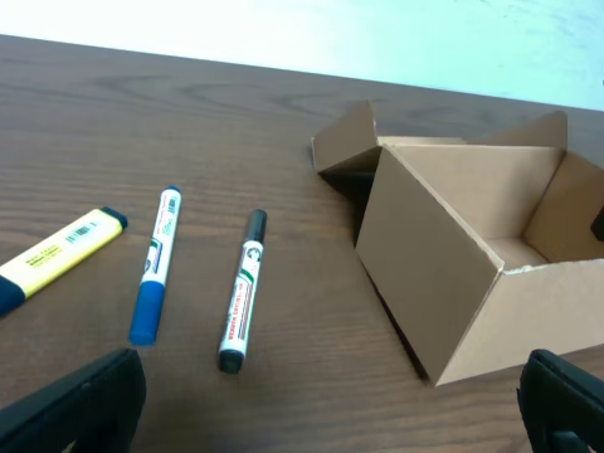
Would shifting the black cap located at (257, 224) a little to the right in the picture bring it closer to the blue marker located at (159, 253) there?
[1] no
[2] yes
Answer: [1]
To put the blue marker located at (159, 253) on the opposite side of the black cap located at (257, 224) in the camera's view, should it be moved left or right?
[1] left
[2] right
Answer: [2]
